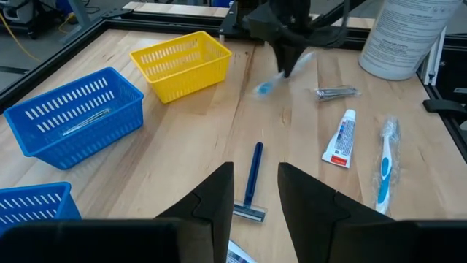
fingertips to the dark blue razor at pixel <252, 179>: 0.196 meters
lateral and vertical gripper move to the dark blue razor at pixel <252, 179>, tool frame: 0.010 meters to the right, then 0.102 meters down
